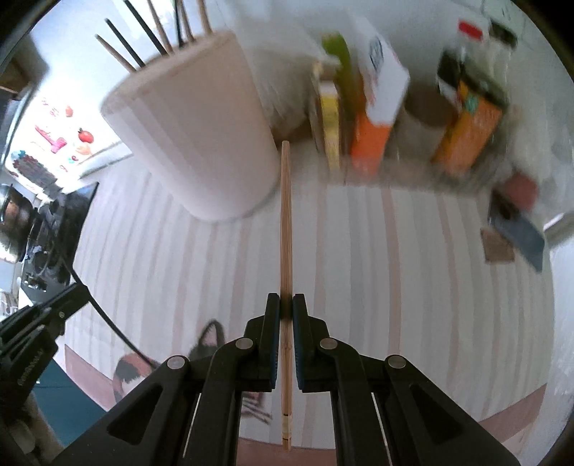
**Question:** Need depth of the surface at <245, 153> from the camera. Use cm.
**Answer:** 22.1

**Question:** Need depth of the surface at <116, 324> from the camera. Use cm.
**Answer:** 28.4

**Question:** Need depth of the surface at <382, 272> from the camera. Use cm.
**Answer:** 25.1

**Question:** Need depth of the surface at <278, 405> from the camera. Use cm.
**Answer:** 21.4

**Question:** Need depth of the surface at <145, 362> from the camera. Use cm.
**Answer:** 25.4

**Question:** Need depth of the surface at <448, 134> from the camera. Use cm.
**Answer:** 19.8

